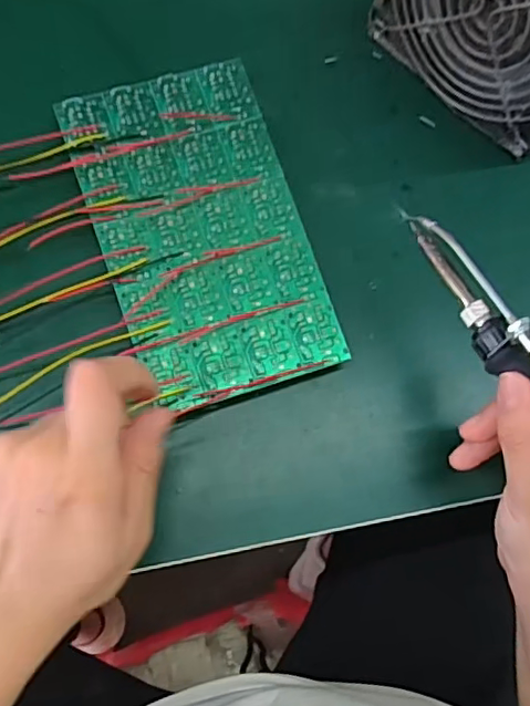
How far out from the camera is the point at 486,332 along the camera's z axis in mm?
289

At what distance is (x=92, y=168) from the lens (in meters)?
0.346

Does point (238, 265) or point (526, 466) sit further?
point (238, 265)

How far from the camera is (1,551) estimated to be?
0.793 ft

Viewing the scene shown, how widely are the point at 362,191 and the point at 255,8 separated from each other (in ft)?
0.426

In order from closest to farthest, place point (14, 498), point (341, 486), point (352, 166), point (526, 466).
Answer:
point (14, 498)
point (526, 466)
point (341, 486)
point (352, 166)

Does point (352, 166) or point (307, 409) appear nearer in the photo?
point (307, 409)

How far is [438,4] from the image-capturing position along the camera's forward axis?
0.356m

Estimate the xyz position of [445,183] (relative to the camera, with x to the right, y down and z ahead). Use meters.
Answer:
(0.104, -0.094, 0.391)

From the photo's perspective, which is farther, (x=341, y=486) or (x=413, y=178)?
(x=413, y=178)

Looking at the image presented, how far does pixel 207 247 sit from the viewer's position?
1.115ft

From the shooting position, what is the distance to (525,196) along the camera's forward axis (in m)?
0.396

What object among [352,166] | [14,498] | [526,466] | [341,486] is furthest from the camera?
[352,166]

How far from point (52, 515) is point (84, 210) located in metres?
0.167

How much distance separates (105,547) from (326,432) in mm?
132

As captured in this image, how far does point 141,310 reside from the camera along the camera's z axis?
0.326 m

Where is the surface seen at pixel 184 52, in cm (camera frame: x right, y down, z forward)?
(-4.6, -16.7, 40.0)

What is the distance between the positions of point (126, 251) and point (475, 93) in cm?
20.8

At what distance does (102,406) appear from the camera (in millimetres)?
238

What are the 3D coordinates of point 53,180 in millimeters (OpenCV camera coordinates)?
(-107, -84, 343)

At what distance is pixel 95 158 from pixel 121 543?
0.665 ft

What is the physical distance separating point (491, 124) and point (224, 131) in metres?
0.153

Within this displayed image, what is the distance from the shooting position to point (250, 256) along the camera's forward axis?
1.116ft
